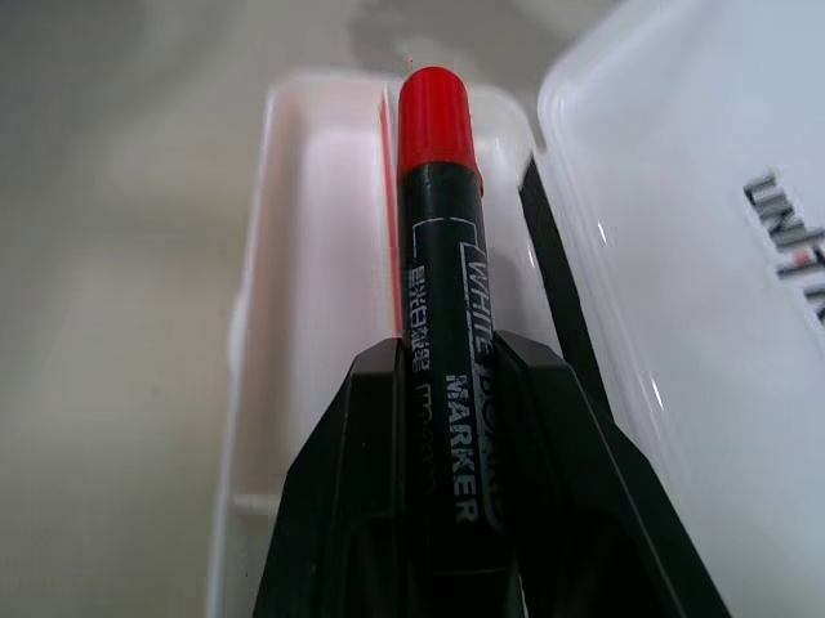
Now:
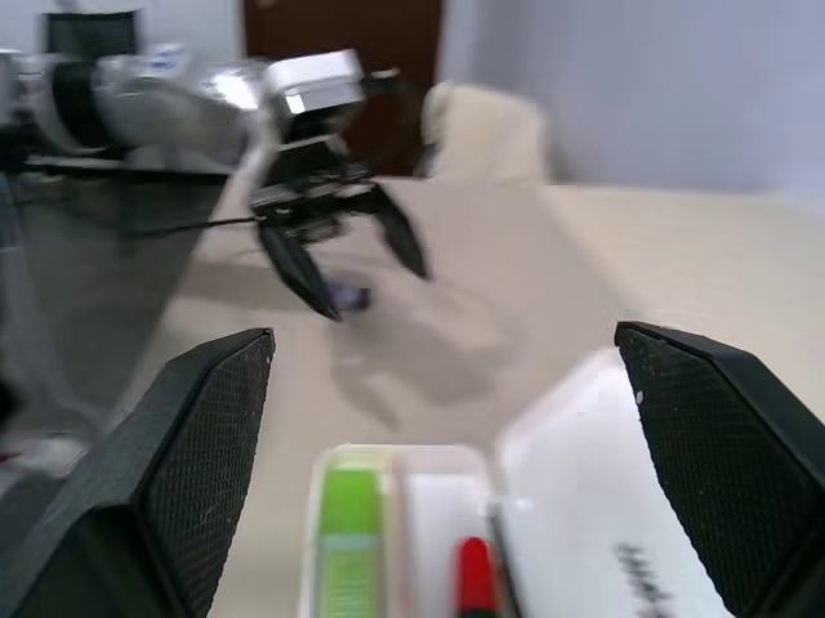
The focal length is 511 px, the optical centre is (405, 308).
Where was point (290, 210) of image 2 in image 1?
out of view
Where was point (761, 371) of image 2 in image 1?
on the gripper
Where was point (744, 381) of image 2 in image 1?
on the gripper
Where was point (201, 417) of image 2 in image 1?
on the gripper
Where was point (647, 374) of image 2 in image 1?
on the gripper
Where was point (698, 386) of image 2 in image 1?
on the gripper
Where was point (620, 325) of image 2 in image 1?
on the gripper
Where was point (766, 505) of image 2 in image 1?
on the gripper
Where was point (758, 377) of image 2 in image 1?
on the gripper
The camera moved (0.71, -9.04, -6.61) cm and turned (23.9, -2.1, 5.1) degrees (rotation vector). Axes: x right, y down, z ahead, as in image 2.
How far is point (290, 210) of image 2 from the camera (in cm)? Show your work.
In image 1: out of view, so can't triangulate
Depth by eye: about 29.7 cm
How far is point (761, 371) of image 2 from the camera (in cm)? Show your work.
In image 1: it moves with the camera, so can't triangulate
Depth by eye: about 7.2 cm
